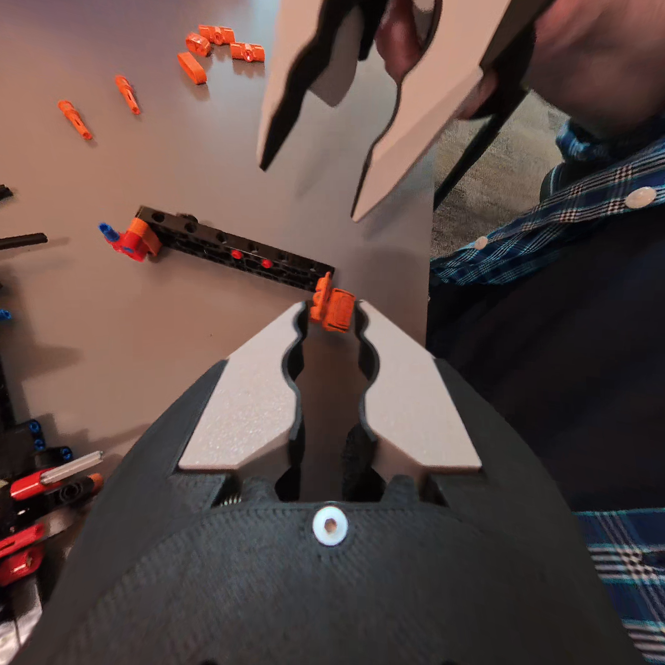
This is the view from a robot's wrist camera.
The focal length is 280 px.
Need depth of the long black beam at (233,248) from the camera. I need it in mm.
Somewhere near 144 millimeters.
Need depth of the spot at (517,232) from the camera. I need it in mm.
Somewhere near 197 millimeters.
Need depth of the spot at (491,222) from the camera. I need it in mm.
Somewhere near 1271 millimeters.
